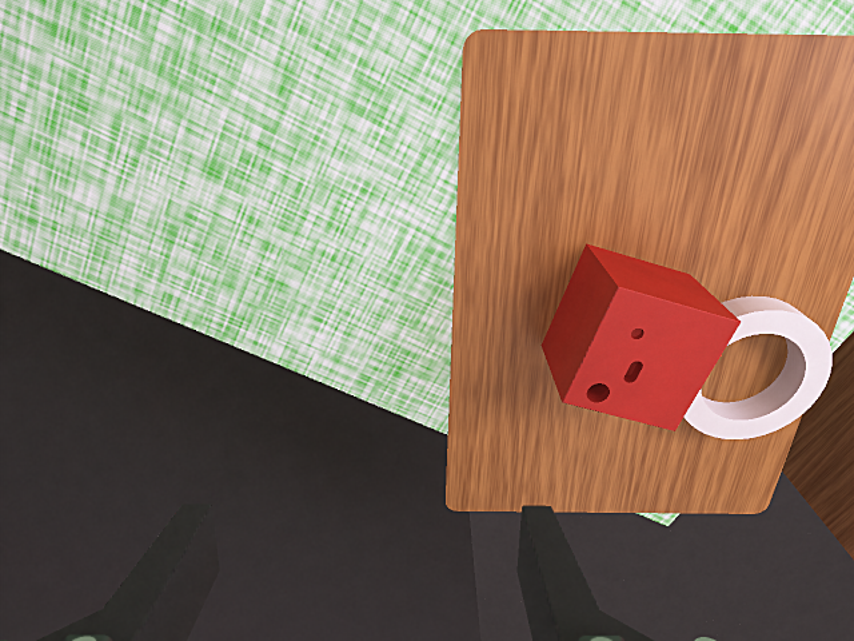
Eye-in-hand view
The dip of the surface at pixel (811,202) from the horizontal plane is 0 degrees.
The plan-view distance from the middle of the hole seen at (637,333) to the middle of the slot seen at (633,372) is 2.7 cm.
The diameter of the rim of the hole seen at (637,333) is 0.8 cm.
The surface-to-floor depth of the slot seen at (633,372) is 0.8 cm.
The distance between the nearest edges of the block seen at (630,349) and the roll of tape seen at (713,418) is 1.4 cm.
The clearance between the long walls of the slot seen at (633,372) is 0.8 cm.
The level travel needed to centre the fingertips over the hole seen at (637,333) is 15.8 cm.
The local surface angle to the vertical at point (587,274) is 0 degrees.
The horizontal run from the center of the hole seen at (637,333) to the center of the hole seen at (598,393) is 4.7 cm.
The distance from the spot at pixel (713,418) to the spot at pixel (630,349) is 14.2 cm.
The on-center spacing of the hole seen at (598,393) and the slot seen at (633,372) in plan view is 2.6 cm.
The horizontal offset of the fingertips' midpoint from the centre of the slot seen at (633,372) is 17.4 cm.
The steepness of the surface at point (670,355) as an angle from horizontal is 0 degrees.
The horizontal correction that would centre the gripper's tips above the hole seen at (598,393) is 16.8 cm.
